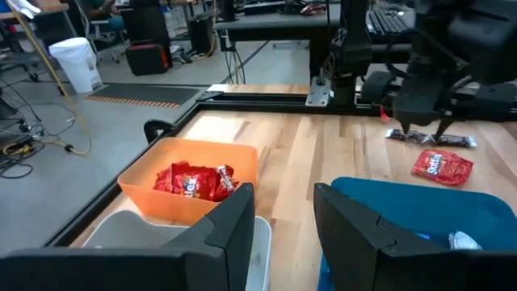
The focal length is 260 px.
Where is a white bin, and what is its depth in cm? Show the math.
Pixel: (73, 52)
Edge pixels: (65, 72), (93, 53)
Size in pixels = sqrt((93 - 65)^2 + (72 - 53)^2) = 34 px
True size ≈ 42.6 cm
Depth = focal length * true size / size in pixels = 260 * 42.6 / 34 = 325.8 cm
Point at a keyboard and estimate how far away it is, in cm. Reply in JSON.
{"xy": [386, 24], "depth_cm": 91.7}
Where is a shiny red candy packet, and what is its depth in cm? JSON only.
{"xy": [440, 166], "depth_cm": 42.3}
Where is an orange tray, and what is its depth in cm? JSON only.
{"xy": [160, 204], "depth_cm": 35.8}
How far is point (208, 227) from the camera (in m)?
0.068
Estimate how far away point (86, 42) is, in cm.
336.4
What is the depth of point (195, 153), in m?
0.456
